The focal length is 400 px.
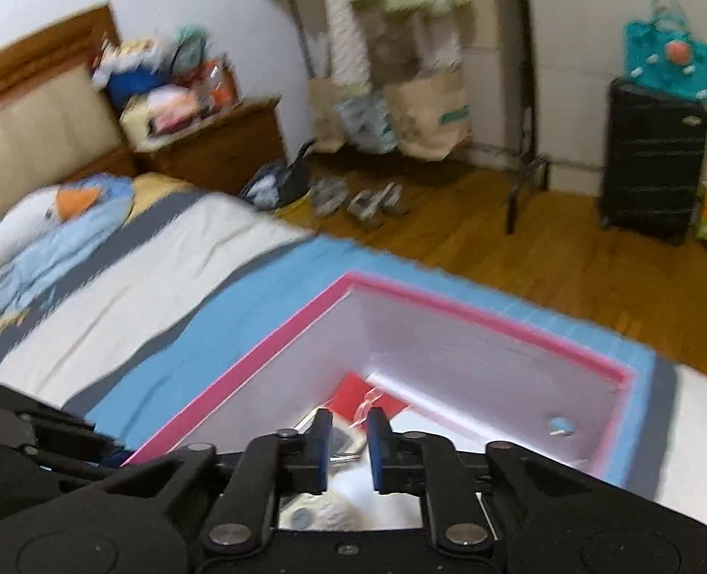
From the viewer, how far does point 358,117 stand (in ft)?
4.704

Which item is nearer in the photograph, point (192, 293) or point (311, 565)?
point (311, 565)

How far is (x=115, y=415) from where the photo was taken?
34.2cm

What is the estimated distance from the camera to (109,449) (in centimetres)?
18.2

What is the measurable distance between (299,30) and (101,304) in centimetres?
150.4

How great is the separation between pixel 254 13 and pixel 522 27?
3.331ft

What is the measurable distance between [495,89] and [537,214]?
0.546 metres

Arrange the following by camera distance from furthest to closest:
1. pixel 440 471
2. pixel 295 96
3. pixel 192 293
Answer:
pixel 295 96
pixel 192 293
pixel 440 471

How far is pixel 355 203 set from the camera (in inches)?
54.45

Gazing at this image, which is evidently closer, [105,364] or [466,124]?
[105,364]

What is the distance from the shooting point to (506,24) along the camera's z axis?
1205 millimetres

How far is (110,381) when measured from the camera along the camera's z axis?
0.383m

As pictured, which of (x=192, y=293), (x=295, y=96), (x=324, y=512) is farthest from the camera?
(x=295, y=96)

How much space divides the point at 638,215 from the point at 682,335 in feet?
1.583

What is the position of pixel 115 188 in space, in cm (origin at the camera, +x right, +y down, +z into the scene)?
(-56.6, -25.1, 81.4)

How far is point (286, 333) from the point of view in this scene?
0.838 ft

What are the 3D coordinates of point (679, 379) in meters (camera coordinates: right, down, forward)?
(0.295, 0.073, 0.263)

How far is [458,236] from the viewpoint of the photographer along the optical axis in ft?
4.120

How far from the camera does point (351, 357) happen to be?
0.309 m

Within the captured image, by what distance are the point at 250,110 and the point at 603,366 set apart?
1152 millimetres

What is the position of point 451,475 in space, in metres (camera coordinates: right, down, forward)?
(0.020, 0.038, 0.073)

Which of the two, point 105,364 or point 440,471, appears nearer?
point 440,471

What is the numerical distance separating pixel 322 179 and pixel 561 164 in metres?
0.989
